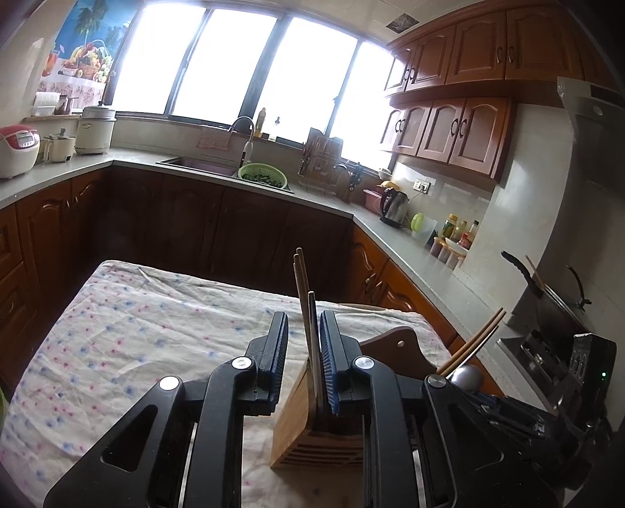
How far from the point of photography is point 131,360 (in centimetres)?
23.7

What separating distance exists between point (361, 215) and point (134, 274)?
1253 millimetres

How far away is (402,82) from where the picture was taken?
1221mm

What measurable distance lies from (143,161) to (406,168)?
1920 mm

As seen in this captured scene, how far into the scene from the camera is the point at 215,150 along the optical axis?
152.8cm

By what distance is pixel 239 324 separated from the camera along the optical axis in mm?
378

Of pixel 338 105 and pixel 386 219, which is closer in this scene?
pixel 386 219

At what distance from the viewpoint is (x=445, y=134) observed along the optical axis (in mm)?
1007

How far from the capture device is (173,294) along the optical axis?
1.257 feet

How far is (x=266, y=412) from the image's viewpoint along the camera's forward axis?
6.9 centimetres

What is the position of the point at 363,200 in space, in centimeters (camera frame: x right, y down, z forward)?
(47.7, -42.5, 175.0)

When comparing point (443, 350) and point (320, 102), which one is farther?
point (320, 102)

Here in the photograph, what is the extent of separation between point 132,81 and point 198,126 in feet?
3.038

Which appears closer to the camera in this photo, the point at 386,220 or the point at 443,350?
the point at 443,350

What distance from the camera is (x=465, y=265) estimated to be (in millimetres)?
861

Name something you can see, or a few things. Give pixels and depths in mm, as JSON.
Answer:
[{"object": "thin dark utensil handle", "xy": [313, 332], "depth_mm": 122}, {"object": "light bamboo utensil holder", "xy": [297, 434], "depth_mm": 143}]

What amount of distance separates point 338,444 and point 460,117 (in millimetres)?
1377

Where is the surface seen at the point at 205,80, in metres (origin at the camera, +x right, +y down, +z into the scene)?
(-0.766, -1.409, 1.444)
